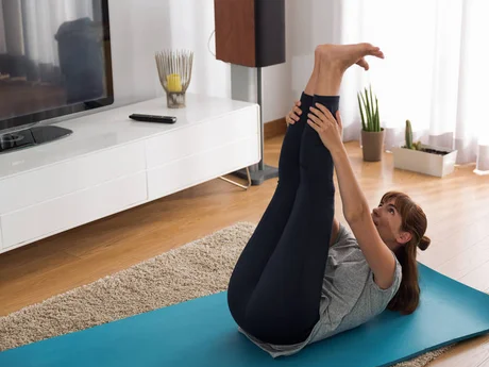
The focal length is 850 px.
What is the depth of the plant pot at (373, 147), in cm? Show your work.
Opposite edges: (371, 131), (371, 162)
Real size across the line of sight ≈ 17.0 cm
Apparent size = 162 - 131 = 31 px
Distance from the camera = focal length · real size / apparent size = 850 · 17.0 / 31 = 466.1 cm
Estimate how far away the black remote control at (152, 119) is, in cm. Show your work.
Opposite edges: (128, 117), (176, 120)
Real size across the line of sight ≈ 21.7 cm
Apparent size = √((176 - 128)² + (120 - 117)²) = 48 px
Distance from the camera = focal length · real size / apparent size = 850 · 21.7 / 48 = 384.3 cm
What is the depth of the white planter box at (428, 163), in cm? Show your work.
Opposite edges: (393, 157), (455, 165)
Real size across the line of sight ≈ 33.1 cm
Apparent size = √((455 - 393)² + (165 - 157)²) = 63 px
Distance from the camera = focal length · real size / apparent size = 850 · 33.1 / 63 = 446.6 cm
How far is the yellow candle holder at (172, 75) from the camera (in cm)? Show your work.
Opposite edges: (174, 50), (174, 108)
Real size across the line of sight ≈ 27.7 cm
Apparent size = 108 - 50 = 58 px
Distance from the camera = focal length · real size / apparent size = 850 · 27.7 / 58 = 405.9 cm
